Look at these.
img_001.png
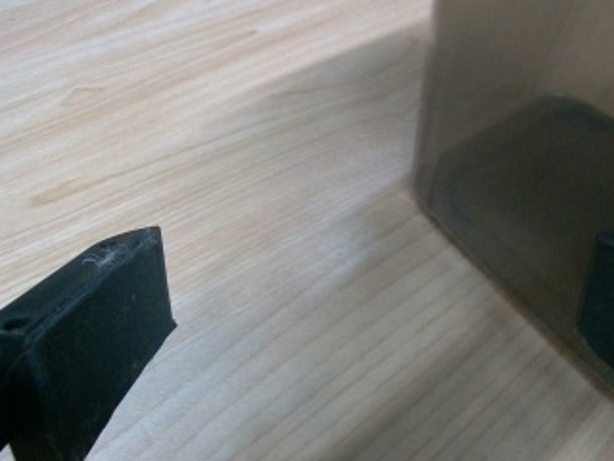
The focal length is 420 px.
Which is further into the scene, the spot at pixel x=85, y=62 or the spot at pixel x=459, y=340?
spot at pixel x=85, y=62
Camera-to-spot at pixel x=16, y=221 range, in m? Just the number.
0.175
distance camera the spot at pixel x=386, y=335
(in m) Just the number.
0.144
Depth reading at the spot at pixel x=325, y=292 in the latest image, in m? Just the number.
0.154
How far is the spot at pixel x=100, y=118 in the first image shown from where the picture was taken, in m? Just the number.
0.209
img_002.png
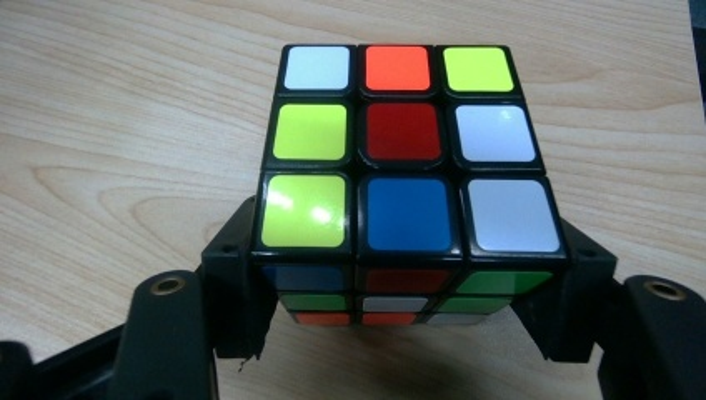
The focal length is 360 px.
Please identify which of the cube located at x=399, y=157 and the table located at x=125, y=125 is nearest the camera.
cube
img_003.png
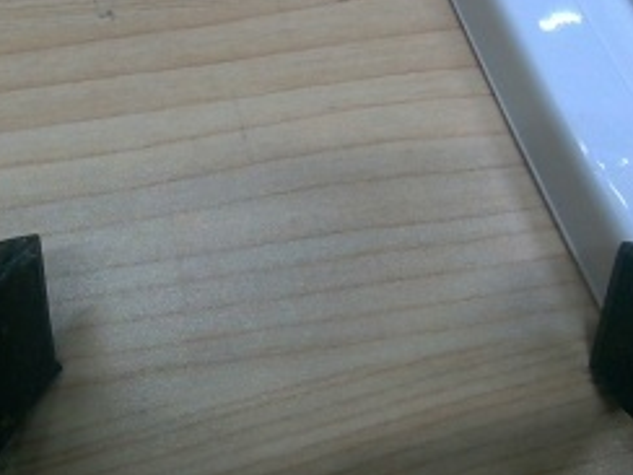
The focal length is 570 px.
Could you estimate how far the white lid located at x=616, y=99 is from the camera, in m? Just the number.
0.126
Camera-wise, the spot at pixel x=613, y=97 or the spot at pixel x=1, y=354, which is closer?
spot at pixel x=1, y=354
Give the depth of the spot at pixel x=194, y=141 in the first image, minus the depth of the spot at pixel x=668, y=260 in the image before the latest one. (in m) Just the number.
0.079
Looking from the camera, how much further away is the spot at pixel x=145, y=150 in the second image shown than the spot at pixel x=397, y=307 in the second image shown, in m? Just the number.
0.063
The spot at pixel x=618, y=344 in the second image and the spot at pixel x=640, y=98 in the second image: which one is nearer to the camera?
spot at pixel x=618, y=344 in the second image
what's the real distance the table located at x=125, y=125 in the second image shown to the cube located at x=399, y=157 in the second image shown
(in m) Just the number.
0.134
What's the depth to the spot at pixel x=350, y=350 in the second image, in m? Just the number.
0.108
